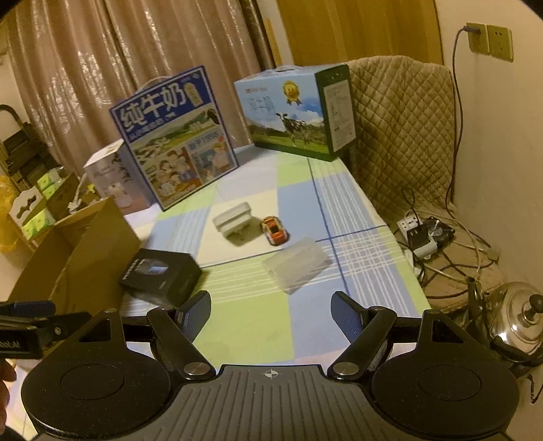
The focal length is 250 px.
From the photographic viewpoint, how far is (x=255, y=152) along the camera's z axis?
67.7 cm

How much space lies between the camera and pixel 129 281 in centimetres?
35.8

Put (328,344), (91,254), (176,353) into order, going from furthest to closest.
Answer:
(91,254), (328,344), (176,353)

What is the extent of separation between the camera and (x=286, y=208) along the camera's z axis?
0.459 meters

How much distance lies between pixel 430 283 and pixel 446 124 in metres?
0.504

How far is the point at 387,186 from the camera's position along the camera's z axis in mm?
750

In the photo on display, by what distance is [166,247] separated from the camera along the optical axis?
469 mm

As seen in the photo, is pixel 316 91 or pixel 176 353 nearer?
pixel 176 353

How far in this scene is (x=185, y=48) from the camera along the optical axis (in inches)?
45.32

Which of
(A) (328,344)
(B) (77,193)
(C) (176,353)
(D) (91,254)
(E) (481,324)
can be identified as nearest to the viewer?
(C) (176,353)

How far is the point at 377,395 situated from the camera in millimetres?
45

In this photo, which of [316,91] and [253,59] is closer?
[316,91]

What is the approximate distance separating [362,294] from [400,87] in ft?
2.051

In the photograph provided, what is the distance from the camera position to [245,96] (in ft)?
1.936

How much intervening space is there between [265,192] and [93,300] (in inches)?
15.08

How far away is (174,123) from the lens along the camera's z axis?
488 mm

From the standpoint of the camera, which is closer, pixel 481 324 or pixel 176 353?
pixel 176 353

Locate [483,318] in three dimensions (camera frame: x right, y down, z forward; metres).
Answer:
(0.437, 0.174, 0.367)

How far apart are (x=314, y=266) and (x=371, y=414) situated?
1.008ft

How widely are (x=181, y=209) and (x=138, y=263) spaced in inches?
8.19

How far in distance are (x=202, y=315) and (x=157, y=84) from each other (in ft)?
1.677

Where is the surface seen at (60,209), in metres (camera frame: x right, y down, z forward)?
(-1.147, -0.135, 1.019)

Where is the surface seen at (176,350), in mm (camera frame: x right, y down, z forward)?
(-28, 34, 65)
